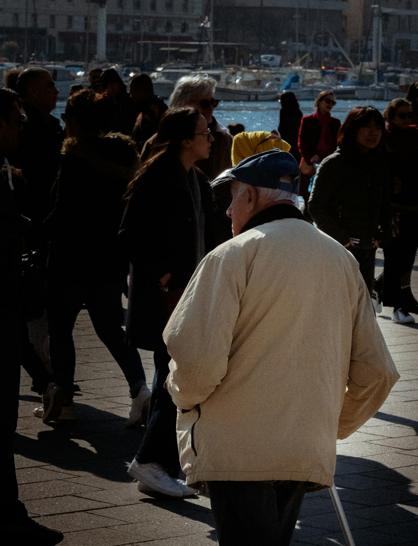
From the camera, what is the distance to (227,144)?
11.4 meters

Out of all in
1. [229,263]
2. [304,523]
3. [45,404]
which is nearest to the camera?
[229,263]

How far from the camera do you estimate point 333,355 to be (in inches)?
208

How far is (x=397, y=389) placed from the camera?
12027 mm

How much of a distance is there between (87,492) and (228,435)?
10.8 ft

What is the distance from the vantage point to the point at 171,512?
7.97 metres

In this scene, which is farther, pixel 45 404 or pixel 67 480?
pixel 45 404

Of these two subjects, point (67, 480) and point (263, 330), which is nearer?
point (263, 330)

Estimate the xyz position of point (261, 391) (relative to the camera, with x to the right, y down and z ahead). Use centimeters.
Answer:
(14, 32, 511)

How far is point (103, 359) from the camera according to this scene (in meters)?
13.3

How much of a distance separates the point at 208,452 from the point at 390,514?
2917mm

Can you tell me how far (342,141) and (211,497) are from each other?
7.02 metres

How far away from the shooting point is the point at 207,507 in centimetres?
813

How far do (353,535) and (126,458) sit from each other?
2.04 m

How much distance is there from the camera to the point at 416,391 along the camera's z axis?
11866 millimetres

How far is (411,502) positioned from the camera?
823 cm

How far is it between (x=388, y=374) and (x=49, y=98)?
22.5 feet

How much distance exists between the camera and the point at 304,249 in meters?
5.20

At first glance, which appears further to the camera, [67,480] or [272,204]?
[67,480]

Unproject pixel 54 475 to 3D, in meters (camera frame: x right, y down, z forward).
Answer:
(-0.72, 0.94, 8.75)

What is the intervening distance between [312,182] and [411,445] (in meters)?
5.06

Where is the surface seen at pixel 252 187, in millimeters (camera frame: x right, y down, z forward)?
(126, -248, 5481)

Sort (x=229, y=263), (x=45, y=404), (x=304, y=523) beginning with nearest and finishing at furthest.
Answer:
(x=229, y=263), (x=304, y=523), (x=45, y=404)
